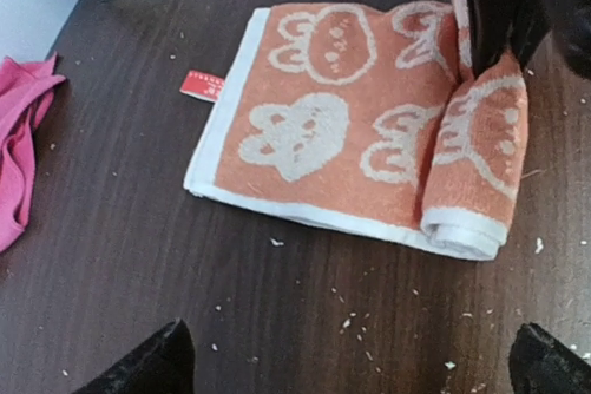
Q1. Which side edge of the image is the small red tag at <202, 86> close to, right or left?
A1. left

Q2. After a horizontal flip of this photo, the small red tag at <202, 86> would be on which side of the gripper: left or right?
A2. right

